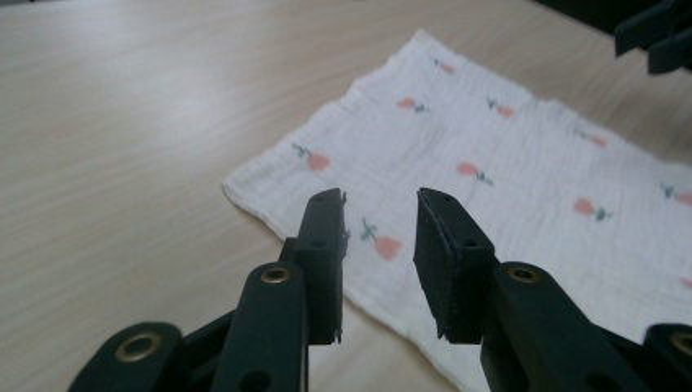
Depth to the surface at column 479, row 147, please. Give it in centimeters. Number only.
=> 27.5
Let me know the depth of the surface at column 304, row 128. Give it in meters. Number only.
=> 0.260
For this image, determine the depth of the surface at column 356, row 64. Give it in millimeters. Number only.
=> 329
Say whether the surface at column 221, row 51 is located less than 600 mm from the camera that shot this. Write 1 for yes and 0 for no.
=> 1
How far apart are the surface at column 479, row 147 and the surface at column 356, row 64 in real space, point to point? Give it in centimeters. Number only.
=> 13.8
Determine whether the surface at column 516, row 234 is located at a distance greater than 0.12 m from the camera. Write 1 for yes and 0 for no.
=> 1
